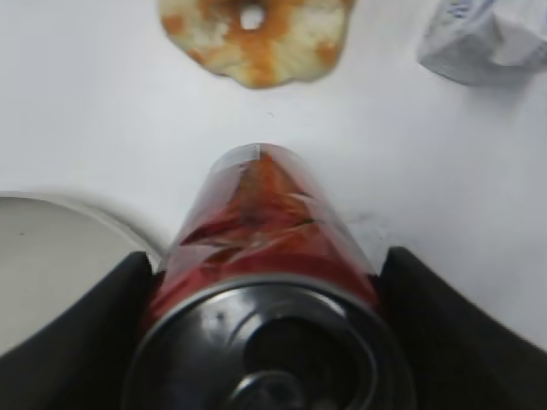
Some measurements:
the surface at (x=106, y=53) depth value = 28 cm
straight-line distance the surface at (x=124, y=86) to the surface at (x=259, y=147) = 9 cm
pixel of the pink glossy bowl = not in frame
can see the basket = nope
